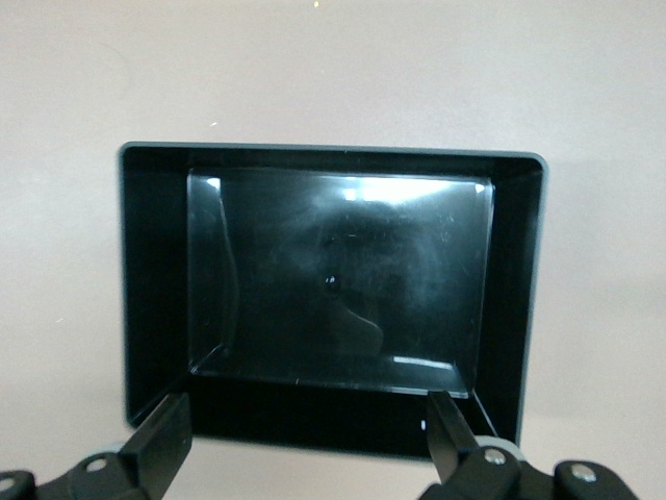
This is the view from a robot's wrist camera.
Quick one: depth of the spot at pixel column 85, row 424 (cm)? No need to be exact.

Estimated at 46 cm.

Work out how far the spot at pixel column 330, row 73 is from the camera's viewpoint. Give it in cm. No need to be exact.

Estimated at 38 cm.

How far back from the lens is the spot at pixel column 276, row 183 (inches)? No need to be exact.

The spot at pixel column 276, row 183 sits about 16 in away.

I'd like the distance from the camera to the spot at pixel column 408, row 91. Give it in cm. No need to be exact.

Around 38 cm.

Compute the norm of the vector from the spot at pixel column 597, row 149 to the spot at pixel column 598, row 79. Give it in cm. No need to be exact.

Roughly 6 cm.

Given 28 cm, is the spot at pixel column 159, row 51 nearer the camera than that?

no

